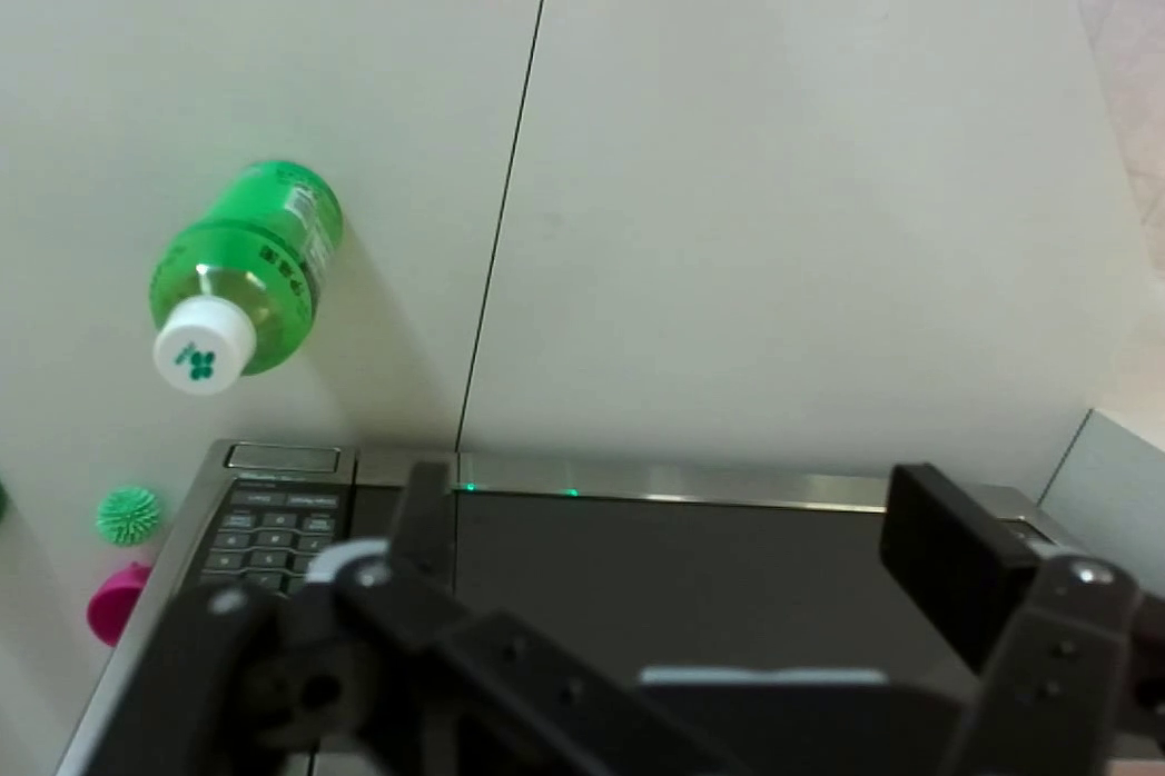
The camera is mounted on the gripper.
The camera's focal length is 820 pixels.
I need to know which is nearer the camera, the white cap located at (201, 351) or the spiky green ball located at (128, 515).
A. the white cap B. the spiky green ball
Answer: A
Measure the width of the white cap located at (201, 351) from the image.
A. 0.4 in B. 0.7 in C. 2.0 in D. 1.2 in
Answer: D
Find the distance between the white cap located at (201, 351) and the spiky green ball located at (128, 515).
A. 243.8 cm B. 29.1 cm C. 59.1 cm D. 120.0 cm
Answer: B
